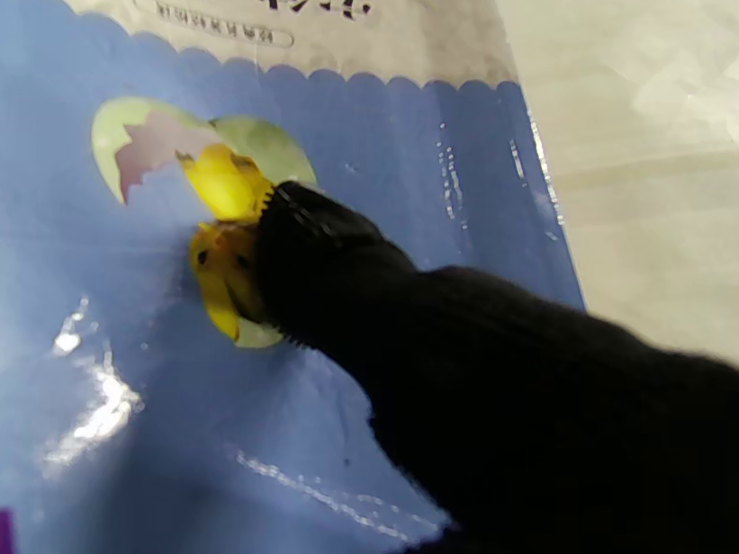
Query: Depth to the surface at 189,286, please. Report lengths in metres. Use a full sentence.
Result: Measured from the camera, the surface at 189,286 is 0.094 metres away.
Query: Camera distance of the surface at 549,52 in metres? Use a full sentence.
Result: From the lens, the surface at 549,52 is about 0.608 metres away.
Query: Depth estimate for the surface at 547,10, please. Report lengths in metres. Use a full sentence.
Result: The surface at 547,10 lies at roughly 0.621 metres from the camera.
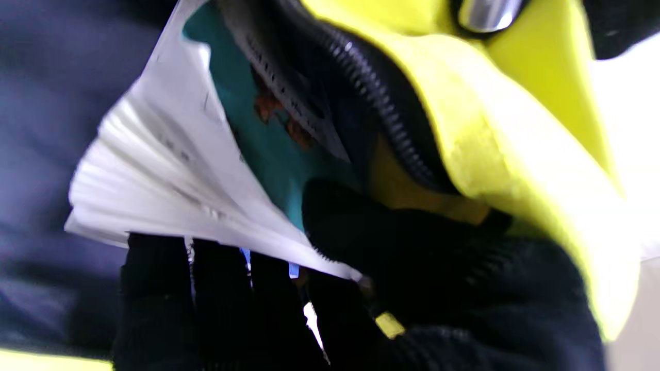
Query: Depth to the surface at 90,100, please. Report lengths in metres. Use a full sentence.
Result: Measured from the camera, the surface at 90,100 is 0.158 metres away.
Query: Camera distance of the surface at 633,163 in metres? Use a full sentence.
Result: From the lens, the surface at 633,163 is about 0.395 metres away.
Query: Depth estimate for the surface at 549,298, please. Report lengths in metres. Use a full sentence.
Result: The surface at 549,298 lies at roughly 0.052 metres from the camera.
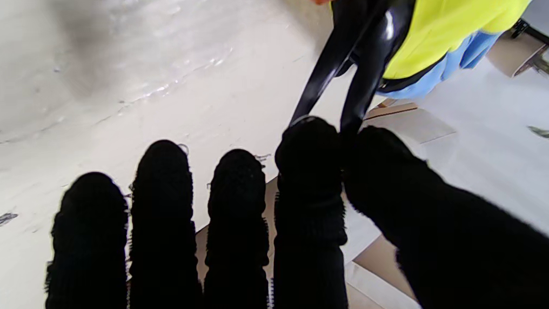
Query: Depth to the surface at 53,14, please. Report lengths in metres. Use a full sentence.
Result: Measured from the camera, the surface at 53,14 is 0.097 metres away.
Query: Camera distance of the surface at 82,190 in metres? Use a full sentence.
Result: From the lens, the surface at 82,190 is about 0.081 metres away.
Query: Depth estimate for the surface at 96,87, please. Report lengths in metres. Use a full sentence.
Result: The surface at 96,87 lies at roughly 0.130 metres from the camera.
